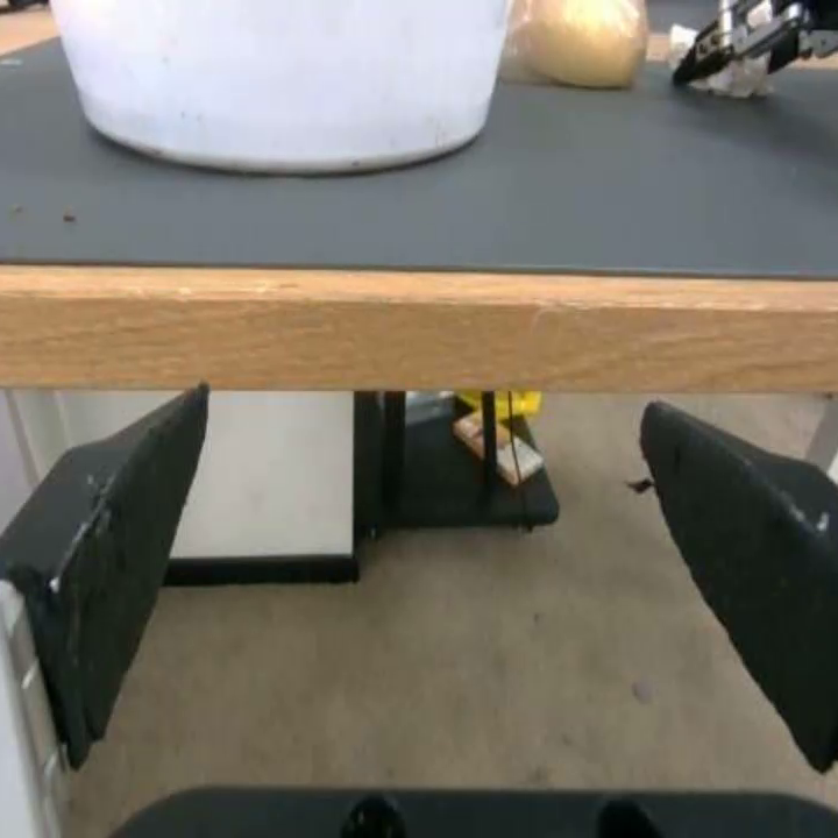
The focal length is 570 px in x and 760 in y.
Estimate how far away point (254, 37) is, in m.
0.185
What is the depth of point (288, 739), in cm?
90.6
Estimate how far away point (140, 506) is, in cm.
9.6
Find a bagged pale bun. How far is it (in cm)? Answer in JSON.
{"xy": [579, 42], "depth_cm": 35.5}
